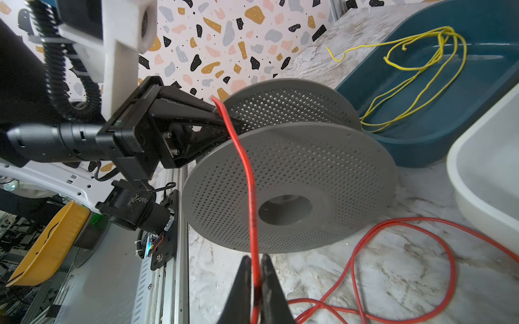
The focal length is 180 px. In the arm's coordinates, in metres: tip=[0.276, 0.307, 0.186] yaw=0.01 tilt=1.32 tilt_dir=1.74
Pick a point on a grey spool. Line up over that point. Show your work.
Grey spool: pixel (321, 162)
Where the gripper would land: (336, 314)
Offset right in the image ≈ 0.048 m, ignoring height (the point only appears left of the landing spot because of the viewpoint)
Offset up in the image ≈ 0.060 m
Image right, in the arm's axes = (cos(yaw), sin(yaw)) = (cos(0.01), sin(0.01)) = (1.000, 0.010)
Image up, in the arm's axes = (-sin(yaw), cos(yaw)) = (-0.010, 1.000)
Move = offset right × image right + offset up × image up = 0.048 × (1.000, 0.010) + 0.060 × (-0.010, 1.000) = (0.047, 0.060) m
New position = tip + move = (0.276, 0.307) + (0.047, 0.060) = (0.323, 0.367) m
Distance to move = √(0.047² + 0.060²) = 0.076 m
Lined up before moving (within 0.02 m)? 0.076 ≥ 0.02, so no
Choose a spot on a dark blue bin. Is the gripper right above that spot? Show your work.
Dark blue bin: pixel (419, 138)
Where the gripper would land: (336, 314)
Offset right in the image ≈ 0.137 m
Offset up in the image ≈ 0.113 m
Image right, in the arm's axes = (cos(yaw), sin(yaw)) = (cos(0.01), sin(0.01)) = (1.000, 0.010)
Image up, in the arm's axes = (-sin(yaw), cos(yaw)) = (-0.010, 1.000)
Move = offset right × image right + offset up × image up = 0.137 × (1.000, 0.010) + 0.113 × (-0.010, 1.000) = (0.136, 0.114) m
New position = tip + move = (0.276, 0.307) + (0.136, 0.114) = (0.412, 0.421) m
Distance to move = √(0.136² + 0.114²) = 0.177 m
Lined up (within 0.02 m)? 0.177 ≥ 0.02, so no
